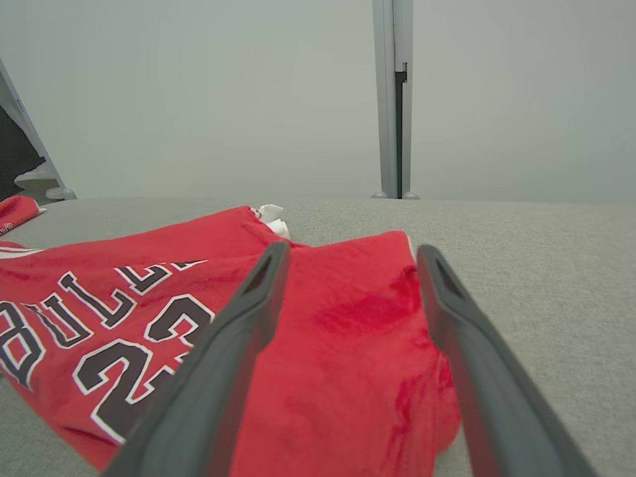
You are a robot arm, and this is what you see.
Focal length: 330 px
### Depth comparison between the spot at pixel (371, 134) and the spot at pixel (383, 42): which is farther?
spot at pixel (371, 134)

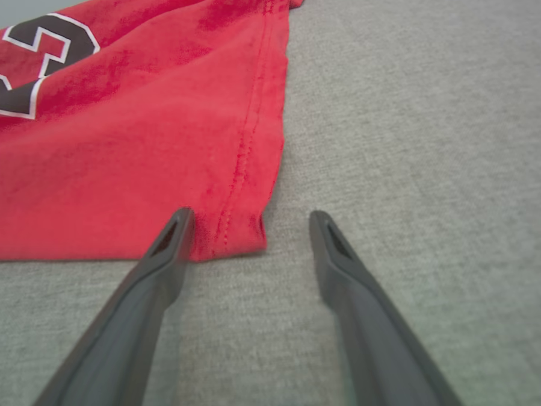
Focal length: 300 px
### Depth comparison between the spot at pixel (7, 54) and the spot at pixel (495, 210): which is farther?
spot at pixel (7, 54)

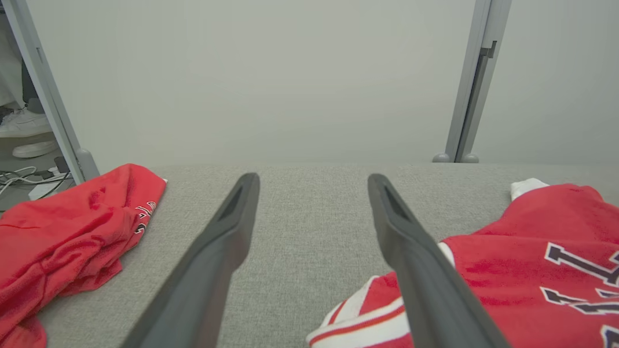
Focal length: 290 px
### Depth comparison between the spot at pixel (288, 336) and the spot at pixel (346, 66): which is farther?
spot at pixel (346, 66)

